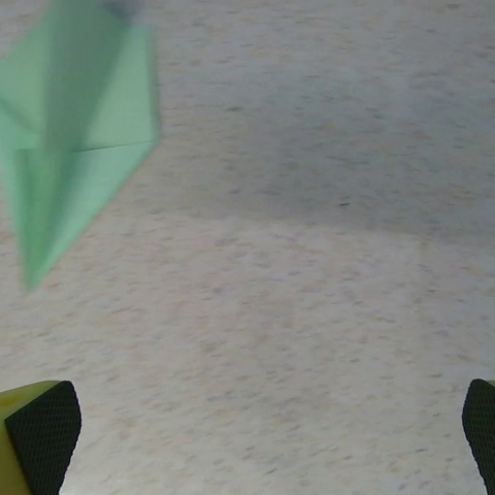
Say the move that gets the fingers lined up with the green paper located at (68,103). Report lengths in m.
Left by 0.145m, then up by 0.040m
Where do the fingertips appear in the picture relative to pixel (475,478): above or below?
Above
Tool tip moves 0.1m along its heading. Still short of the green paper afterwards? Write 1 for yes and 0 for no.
1
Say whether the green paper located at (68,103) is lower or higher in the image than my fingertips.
Higher
